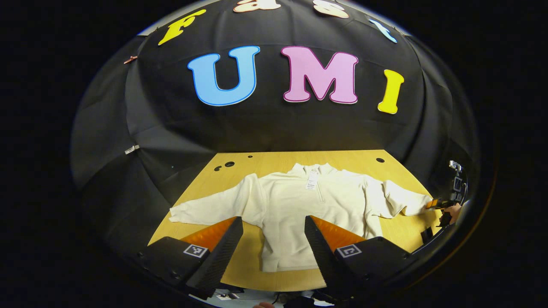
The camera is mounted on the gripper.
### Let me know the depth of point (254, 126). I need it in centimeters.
65

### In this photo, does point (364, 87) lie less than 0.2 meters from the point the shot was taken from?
no

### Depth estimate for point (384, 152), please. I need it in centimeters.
67

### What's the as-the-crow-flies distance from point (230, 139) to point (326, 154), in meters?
0.53

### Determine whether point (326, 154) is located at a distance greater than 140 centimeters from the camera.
no

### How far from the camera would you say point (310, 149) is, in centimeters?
73

